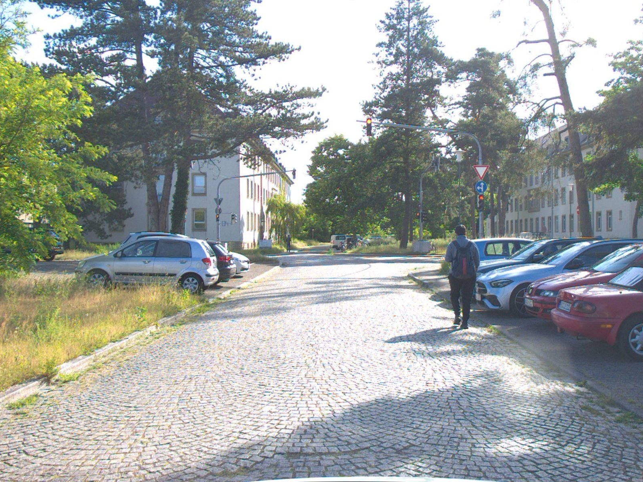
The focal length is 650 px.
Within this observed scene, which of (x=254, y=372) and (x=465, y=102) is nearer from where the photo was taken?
(x=254, y=372)

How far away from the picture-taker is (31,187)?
57.2 ft

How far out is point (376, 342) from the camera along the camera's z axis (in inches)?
374

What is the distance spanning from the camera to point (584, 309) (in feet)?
27.6

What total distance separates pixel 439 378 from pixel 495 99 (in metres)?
51.7

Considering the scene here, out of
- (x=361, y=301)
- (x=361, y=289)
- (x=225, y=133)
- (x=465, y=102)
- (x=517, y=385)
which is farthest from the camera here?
(x=465, y=102)

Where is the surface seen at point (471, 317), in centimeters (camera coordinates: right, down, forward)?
(266, 129, 1141)

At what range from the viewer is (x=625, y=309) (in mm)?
8187

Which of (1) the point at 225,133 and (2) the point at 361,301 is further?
(1) the point at 225,133

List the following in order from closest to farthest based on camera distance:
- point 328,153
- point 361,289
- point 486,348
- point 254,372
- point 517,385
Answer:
point 517,385 → point 254,372 → point 486,348 → point 361,289 → point 328,153

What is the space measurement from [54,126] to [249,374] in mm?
11353

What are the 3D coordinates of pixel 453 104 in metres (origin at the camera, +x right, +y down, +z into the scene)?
(11.49, -11.30, 55.94)

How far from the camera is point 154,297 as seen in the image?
14.4 m

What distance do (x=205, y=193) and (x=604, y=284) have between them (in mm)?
60103

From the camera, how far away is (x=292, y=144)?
3735 cm

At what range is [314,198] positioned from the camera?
74.8 meters

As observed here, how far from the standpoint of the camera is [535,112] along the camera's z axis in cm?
3507

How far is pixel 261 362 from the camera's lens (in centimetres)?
791

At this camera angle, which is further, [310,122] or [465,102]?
[465,102]

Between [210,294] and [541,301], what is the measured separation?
9.93 metres

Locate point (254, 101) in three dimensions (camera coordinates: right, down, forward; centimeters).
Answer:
(-399, -802, 3929)

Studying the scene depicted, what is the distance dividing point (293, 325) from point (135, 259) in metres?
7.76

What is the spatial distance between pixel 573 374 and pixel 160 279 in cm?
1029
